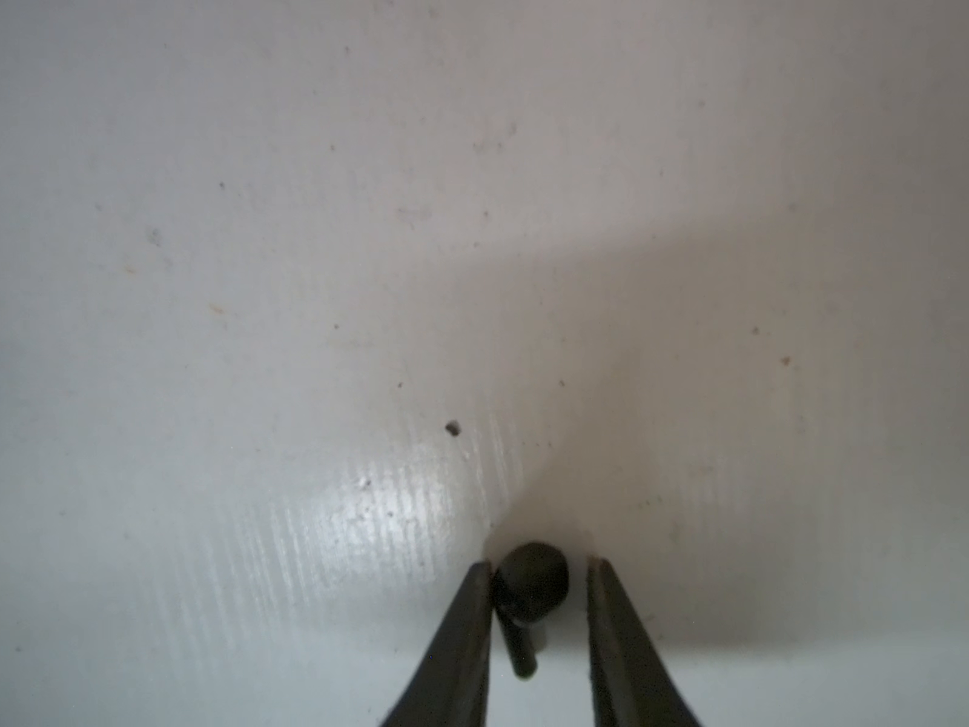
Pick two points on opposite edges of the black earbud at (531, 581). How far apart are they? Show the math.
Physical span: about 2.5 cm
Edges: (505, 644), (547, 544)
Span in pixels = sqrt((547 - 505)^2 + (644 - 544)^2) = 108 px
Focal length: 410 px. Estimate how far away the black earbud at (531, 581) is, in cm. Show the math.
Distance = focal length * physical span / span in pixels = 410 * 2.5 / 108 = 9.5 cm
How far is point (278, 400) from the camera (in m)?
0.090
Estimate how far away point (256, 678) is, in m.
0.102
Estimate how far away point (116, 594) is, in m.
0.099
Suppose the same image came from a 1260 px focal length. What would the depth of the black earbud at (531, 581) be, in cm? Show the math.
Distance = focal length * physical span / span in pixels = 1260 * 2.5 / 108 = 29.2 cm
